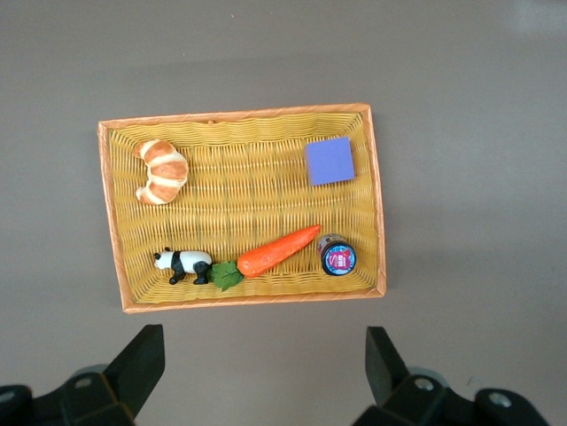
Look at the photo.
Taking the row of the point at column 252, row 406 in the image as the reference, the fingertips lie above it.
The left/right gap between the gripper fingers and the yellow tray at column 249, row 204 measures 5.0 cm left.
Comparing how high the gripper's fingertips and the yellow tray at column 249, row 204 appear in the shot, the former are lower.
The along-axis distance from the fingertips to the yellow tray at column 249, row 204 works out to 39.4 cm.
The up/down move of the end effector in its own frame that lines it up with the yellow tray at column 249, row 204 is 4.7 cm up.
